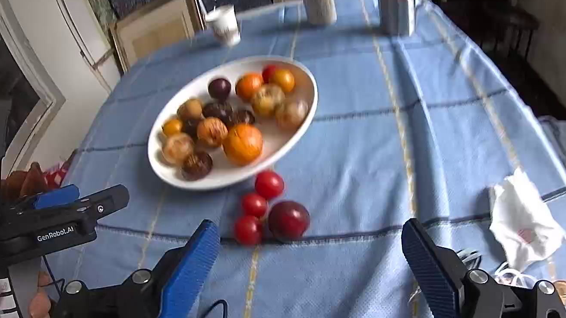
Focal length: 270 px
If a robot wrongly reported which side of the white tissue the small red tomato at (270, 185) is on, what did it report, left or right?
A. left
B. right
B.
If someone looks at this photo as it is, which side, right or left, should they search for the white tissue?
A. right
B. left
A.
